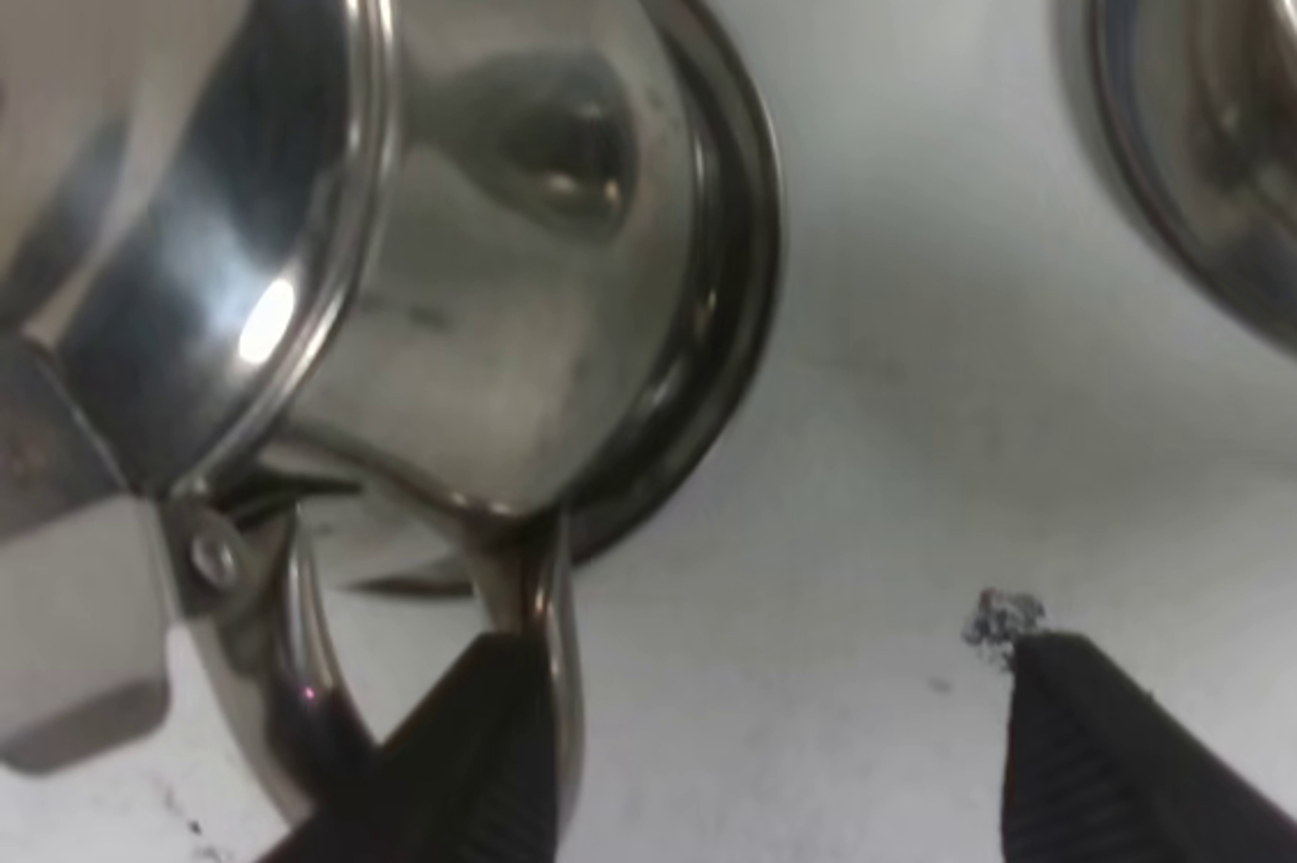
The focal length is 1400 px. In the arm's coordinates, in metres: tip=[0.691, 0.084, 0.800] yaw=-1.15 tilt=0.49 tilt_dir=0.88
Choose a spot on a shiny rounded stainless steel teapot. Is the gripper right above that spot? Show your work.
Shiny rounded stainless steel teapot: at (441, 245)
Going straight down, the gripper lands at: (874, 600)
Gap right in the image ~ -0.023 m
Gap up in the image ~ 0.038 m
Image right, in the arm's axes = (cos(yaw), sin(yaw)) = (cos(-1.15), sin(-1.15)) = (0.408, -0.913)
Image up, in the arm's axes = (-sin(yaw), cos(yaw)) = (0.913, 0.408)
Move = gap right * image right + gap up * image up = -0.023 * (0.408, -0.913) + 0.038 * (0.913, 0.408) = (0.025, 0.037) m
Goal = tip + move = (0.691, 0.084) + (0.025, 0.037) = (0.716, 0.121) m
Distance to move = sqrt(0.025**2 + 0.037**2) = 0.045 m
Lined up (within 0.02 m)? 0.045 >= 0.02, so no
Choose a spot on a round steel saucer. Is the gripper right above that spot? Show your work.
Round steel saucer: at (1155, 86)
Going straight down, the gripper lands at: (874, 600)
Gap right in the image ~ 0.034 m
Gap up in the image ~ 0.062 m
Image right, in the arm's axes = (cos(yaw), sin(yaw)) = (cos(-1.15), sin(-1.15)) = (0.408, -0.913)
Image up, in the arm's axes = (-sin(yaw), cos(yaw)) = (0.913, 0.408)
Move = gap right * image right + gap up * image up = 0.034 * (0.408, -0.913) + 0.062 * (0.913, 0.408) = (0.070, -0.006) m
Goal = tip + move = (0.691, 0.084) + (0.070, -0.006) = (0.761, 0.078) m
Distance to move = sqrt(0.070**2 + (-0.006)**2) = 0.070 m
Lined up (within 0.02 m)? 0.070 >= 0.02, so no
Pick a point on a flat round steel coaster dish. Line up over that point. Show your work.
Flat round steel coaster dish: at (735, 278)
Going straight down, the gripper lands at: (874, 600)
Gap right in the image ~ -0.017 m
Gap up in the image ~ 0.040 m
Image right, in the arm's axes = (cos(yaw), sin(yaw)) = (cos(-1.15), sin(-1.15)) = (0.408, -0.913)
Image up, in the arm's axes = (-sin(yaw), cos(yaw)) = (0.913, 0.408)
Move = gap right * image right + gap up * image up = -0.017 * (0.408, -0.913) + 0.040 * (0.913, 0.408) = (0.030, 0.032) m
Goal = tip + move = (0.691, 0.084) + (0.030, 0.032) = (0.721, 0.116) m
Distance to move = sqrt(0.030**2 + 0.032**2) = 0.044 m
Lined up before moving (within 0.02 m)? 0.044 >= 0.02, so no
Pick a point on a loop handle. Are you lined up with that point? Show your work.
Loop handle: at (550, 580)
Going straight down, the gripper lands at: (874, 600)
Gap right in the image ~ -0.040 m
Gap up in the image ~ 0.003 m
Image right, in the arm's axes = (cos(yaw), sin(yaw)) = (cos(-1.15), sin(-1.15)) = (0.408, -0.913)
Image up, in the arm's axes = (-sin(yaw), cos(yaw)) = (0.913, 0.408)
Move = gap right * image right + gap up * image up = -0.040 * (0.408, -0.913) + 0.003 * (0.913, 0.408) = (-0.014, 0.038) m
Goal = tip + move = (0.691, 0.084) + (-0.014, 0.038) = (0.677, 0.122) m
Distance to move = sqrt((-0.014)**2 + 0.038**2) = 0.040 m
Lined up (within 0.02 m)? 0.040 >= 0.02, so no
